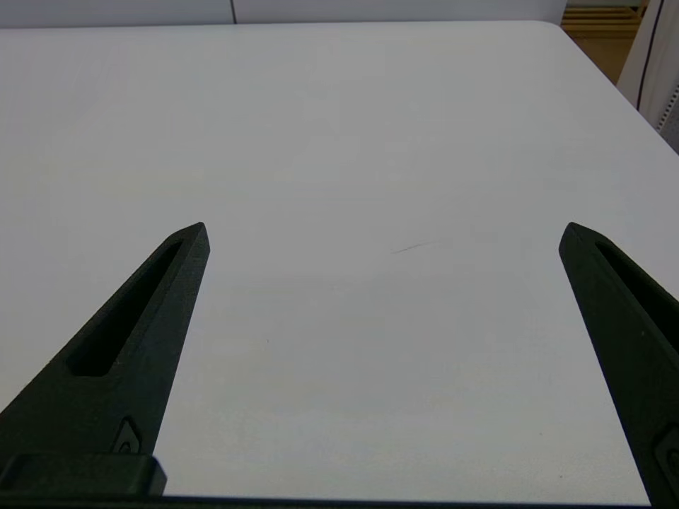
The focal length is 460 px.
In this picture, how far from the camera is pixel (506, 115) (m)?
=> 0.448 m
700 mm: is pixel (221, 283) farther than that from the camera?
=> No
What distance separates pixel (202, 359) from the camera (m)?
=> 0.280 m
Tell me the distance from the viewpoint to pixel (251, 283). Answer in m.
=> 0.318 m
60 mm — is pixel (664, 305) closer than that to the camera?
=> No
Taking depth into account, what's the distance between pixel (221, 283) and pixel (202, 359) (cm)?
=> 5.8 cm
